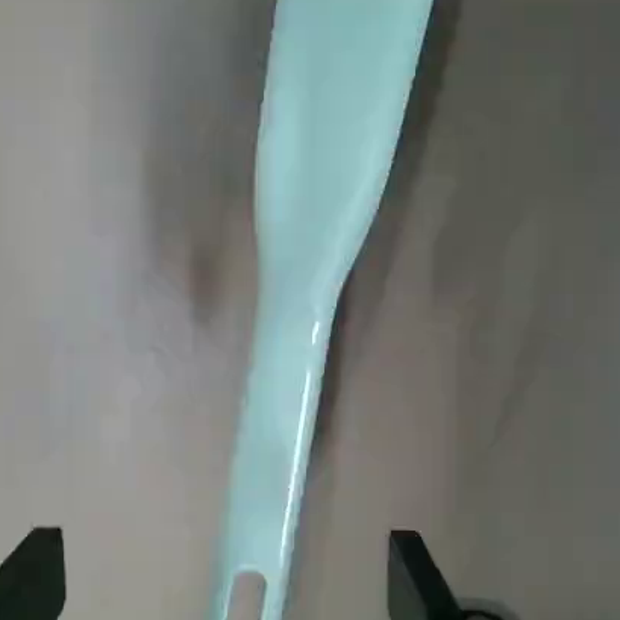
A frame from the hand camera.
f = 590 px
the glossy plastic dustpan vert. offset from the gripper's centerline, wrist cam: 13 centimeters up
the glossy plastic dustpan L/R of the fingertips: right
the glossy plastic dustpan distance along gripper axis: 1 centimeter
